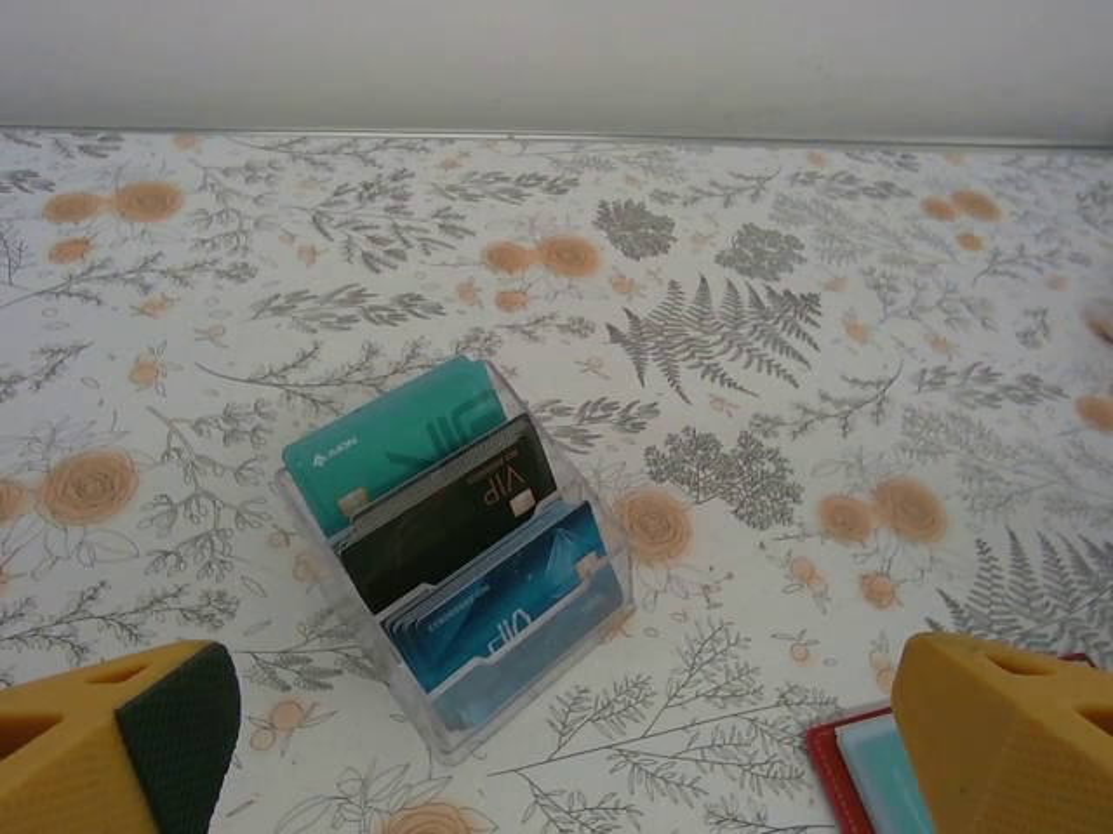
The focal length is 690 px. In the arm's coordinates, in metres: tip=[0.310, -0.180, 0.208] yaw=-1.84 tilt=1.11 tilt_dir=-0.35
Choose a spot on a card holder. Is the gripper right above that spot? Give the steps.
Card holder: at (821, 751)
Spot straight below the gripper: below the image
Error right in the image ~ 0.138 m
Error up in the image ~ 0.032 m
Image right, in the arm's axes = (cos(yaw), sin(yaw)) = (cos(-1.84), sin(-1.84)) = (-0.266, -0.964)
Image up, in the arm's axes = (-sin(yaw), cos(yaw)) = (0.964, -0.266)
Move = error right * image right + error up * image up = 0.138 * (-0.266, -0.964) + 0.032 * (0.964, -0.266) = (-0.006, -0.142) m
Target = tip + move = (0.310, -0.180) + (-0.006, -0.142) = (0.304, -0.322) m
Length of the move = sqrt((-0.006)**2 + (-0.142)**2) = 0.142 m
Lined up (within 0.02 m)? 0.142 >= 0.02, so no
